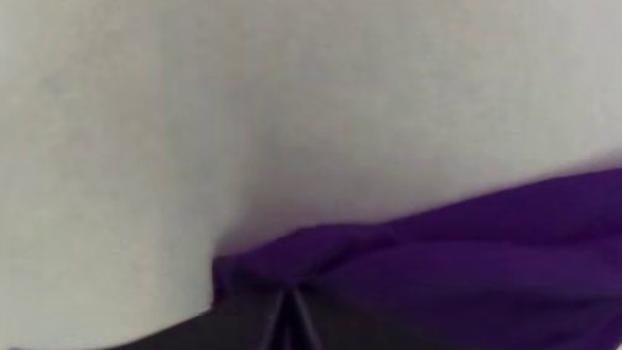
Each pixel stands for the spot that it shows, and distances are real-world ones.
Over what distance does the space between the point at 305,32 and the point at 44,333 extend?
162mm

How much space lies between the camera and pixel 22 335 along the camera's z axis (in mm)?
135

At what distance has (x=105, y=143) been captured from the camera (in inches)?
5.47

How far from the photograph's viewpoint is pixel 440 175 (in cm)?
19.5

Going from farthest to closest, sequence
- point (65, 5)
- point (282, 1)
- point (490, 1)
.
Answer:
1. point (490, 1)
2. point (282, 1)
3. point (65, 5)

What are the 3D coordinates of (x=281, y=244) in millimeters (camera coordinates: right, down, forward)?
(-12, 28, 169)

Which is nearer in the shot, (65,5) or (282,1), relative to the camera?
(65,5)

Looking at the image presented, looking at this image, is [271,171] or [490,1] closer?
[271,171]

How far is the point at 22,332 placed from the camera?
135mm

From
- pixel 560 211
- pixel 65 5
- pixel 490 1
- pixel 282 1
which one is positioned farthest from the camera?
pixel 560 211

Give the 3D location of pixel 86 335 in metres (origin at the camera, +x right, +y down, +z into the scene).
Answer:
(-0.091, 0.066, 0.146)

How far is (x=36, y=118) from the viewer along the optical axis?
128 mm

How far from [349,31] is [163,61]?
0.248 ft

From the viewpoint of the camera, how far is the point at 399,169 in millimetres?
186

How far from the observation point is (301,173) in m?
0.169

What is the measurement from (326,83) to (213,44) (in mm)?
47

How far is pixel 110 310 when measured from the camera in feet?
0.487

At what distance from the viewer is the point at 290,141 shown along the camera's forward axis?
0.542 feet

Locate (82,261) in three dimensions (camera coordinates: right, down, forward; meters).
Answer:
(-0.087, 0.033, 0.142)

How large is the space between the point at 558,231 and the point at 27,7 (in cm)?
28.8

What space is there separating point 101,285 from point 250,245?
6.2 cm

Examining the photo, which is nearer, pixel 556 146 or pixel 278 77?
pixel 278 77

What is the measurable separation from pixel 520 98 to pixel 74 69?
8.45 inches
